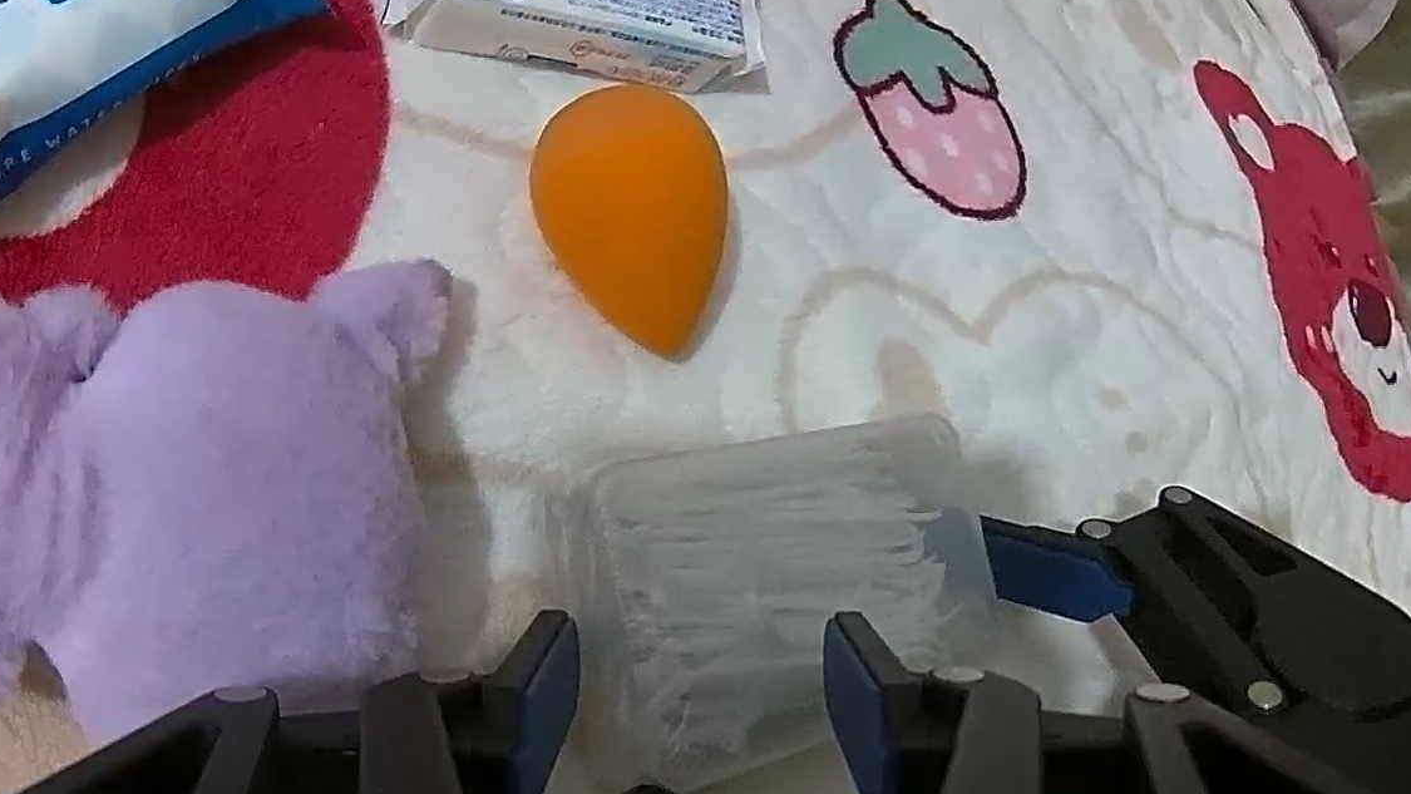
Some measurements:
**Question:** Would the robot find the orange egg-shaped sponge narrow enough for its fingers, which open to 7 cm? (Y/N)
**Answer:** Y

**Question:** left or right: which way must the purple plush toy shift to be centred horizontally in the frame?
**Answer:** right

**Question:** Okay, so there's the purple plush toy. Is the orange egg-shaped sponge farther from the camera than that, or closer?
**Answer:** farther

**Question:** in the frame, does the orange egg-shaped sponge sit left or right of the purple plush toy?
**Answer:** right

